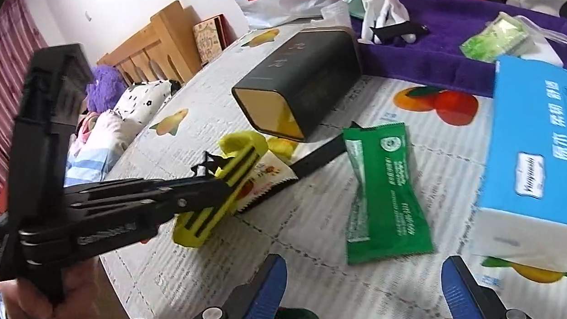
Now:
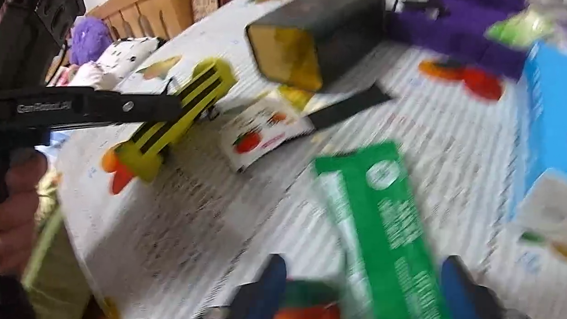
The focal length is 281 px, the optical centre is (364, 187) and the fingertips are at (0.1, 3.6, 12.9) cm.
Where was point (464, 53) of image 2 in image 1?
[436, 78]
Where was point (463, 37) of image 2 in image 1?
[432, 62]
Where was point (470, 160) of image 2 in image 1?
[437, 192]
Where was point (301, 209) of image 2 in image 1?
[289, 249]
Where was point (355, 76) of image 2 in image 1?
[333, 122]
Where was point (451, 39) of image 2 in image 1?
[421, 66]
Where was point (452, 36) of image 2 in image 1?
[421, 62]
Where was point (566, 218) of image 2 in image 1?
[520, 245]
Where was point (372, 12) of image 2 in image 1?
[341, 55]
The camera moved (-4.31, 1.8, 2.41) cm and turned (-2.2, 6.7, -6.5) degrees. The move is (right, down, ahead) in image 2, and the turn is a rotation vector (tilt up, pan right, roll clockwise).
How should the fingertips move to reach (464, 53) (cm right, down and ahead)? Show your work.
Match in image 1: (436, 78)
Lens distortion: too large to triangulate
Estimated depth ~ 24.2 cm
Right of the camera ~ 9.9 cm
Down from the camera ~ -13.2 cm
Offset = (right, down, depth) - fingertips = (9.9, -13.2, 24.2) - (0.1, 3.6, 12.9) = (9.8, -16.8, 11.3) cm
Between the fingers? no
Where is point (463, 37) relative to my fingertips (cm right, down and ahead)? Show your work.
Match in image 1: (432, 62)
Lens distortion: too large to triangulate
Estimated depth ~ 23.0 cm
Right of the camera ~ 9.5 cm
Down from the camera ~ -14.4 cm
Offset = (right, down, depth) - fingertips = (9.5, -14.4, 23.0) - (0.1, 3.6, 12.9) = (9.4, -18.0, 10.1) cm
Between the fingers? no
